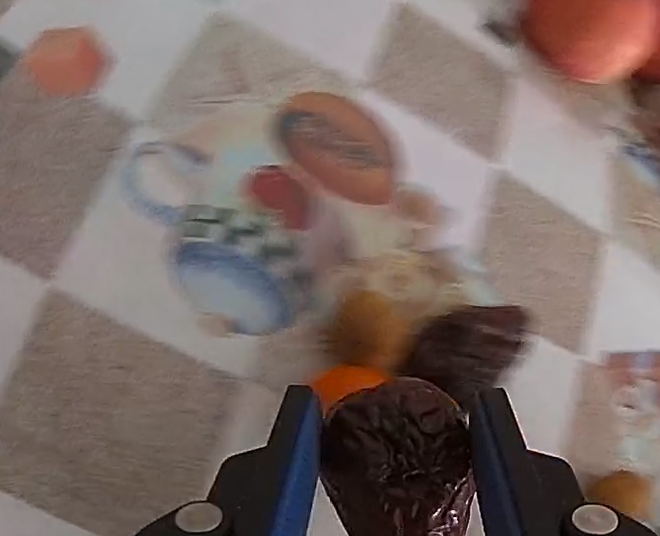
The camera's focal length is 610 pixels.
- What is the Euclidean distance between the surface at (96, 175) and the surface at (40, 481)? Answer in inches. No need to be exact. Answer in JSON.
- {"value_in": 4}
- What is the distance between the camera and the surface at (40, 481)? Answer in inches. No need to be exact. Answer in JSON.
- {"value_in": 6}
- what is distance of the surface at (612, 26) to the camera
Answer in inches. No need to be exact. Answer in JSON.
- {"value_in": 10}
